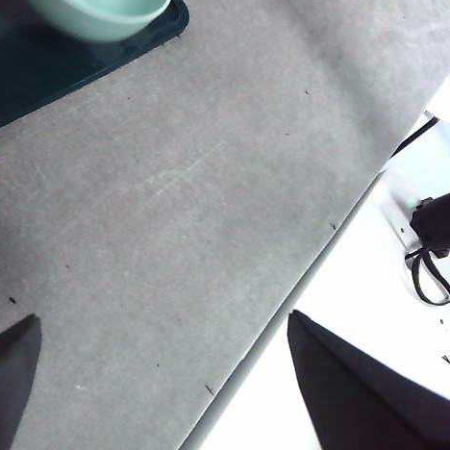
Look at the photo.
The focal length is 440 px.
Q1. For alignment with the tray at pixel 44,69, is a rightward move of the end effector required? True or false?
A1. False

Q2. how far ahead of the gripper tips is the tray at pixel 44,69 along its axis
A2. 0.266 m in the pointing direction.

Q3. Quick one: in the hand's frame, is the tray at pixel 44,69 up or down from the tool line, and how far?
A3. It's 0.061 m up.

